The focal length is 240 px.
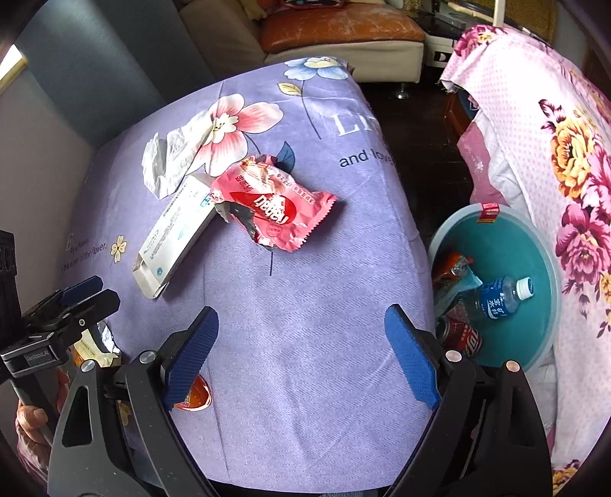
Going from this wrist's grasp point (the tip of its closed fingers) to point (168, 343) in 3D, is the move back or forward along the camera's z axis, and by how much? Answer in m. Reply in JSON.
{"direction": "back", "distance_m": 0.053}

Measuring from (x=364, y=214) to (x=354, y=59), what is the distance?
84.0 cm

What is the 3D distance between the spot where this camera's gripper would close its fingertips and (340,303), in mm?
60

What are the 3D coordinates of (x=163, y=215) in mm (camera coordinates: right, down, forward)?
(-148, -33, 219)

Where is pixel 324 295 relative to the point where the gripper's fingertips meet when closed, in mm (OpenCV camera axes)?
(17, 3, 56)

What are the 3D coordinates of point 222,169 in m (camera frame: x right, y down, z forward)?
(-0.093, -0.090, 0.253)

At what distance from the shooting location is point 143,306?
216 millimetres

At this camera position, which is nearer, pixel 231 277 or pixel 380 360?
pixel 380 360

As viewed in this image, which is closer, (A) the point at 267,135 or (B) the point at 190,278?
(B) the point at 190,278

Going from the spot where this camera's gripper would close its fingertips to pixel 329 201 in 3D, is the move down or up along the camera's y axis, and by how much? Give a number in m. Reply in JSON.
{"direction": "up", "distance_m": 0.075}

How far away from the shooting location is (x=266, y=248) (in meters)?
0.207

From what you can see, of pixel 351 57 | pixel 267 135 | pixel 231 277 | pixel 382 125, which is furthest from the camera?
pixel 382 125

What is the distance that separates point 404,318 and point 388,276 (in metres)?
0.086

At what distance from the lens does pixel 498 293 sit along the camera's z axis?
0.253 meters

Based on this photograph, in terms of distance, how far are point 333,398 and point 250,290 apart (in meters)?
0.114

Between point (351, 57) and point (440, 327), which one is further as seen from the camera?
point (351, 57)

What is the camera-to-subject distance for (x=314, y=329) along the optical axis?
177 mm

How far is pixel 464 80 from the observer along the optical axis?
338 millimetres

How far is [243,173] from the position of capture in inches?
8.43

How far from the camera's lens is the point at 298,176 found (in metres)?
0.229

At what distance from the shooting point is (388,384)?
0.490ft

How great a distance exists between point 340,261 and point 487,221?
23.2cm

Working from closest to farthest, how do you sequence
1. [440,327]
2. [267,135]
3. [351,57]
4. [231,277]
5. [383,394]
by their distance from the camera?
1. [383,394]
2. [231,277]
3. [267,135]
4. [440,327]
5. [351,57]

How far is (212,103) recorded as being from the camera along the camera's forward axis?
31.6 centimetres

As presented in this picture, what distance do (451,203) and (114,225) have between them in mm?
934

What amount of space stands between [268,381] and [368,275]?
0.120m

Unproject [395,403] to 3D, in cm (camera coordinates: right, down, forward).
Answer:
(7.3, 12.2, 14.2)
